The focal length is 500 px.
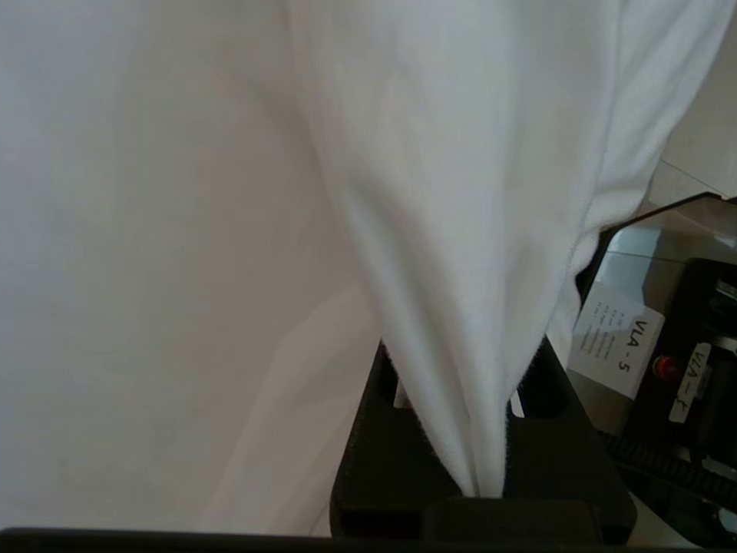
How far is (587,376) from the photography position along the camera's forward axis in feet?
1.70

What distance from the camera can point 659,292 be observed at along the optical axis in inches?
20.35

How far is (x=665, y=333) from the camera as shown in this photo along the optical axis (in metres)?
0.52

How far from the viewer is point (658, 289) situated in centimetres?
51.7

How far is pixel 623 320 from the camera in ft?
1.70

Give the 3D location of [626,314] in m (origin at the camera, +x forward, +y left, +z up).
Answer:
(0.518, -0.277, -0.041)

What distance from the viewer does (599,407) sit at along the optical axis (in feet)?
1.71

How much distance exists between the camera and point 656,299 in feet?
1.70

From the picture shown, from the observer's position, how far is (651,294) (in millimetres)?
517

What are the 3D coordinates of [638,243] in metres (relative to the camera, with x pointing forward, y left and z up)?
(0.517, -0.290, 0.036)

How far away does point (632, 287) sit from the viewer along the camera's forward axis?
51.8 centimetres
